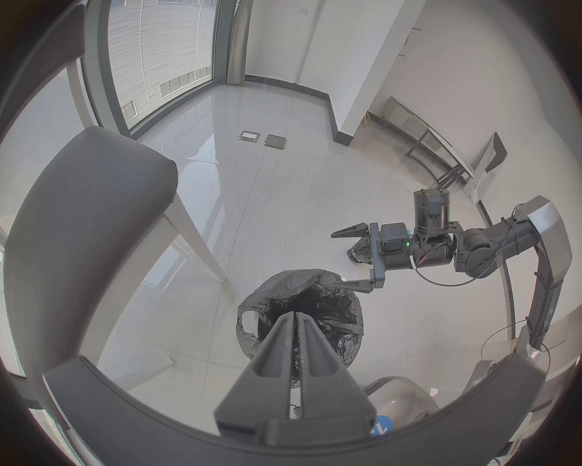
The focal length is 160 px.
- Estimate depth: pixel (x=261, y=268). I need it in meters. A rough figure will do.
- 0.54 meters
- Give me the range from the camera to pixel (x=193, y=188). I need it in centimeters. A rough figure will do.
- 61 centimeters
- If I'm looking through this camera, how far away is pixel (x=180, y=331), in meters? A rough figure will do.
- 0.37 meters
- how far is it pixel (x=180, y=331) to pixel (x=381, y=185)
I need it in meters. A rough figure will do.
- 1.31 meters
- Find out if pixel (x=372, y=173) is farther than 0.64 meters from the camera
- yes
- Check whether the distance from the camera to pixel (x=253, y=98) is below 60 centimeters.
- no
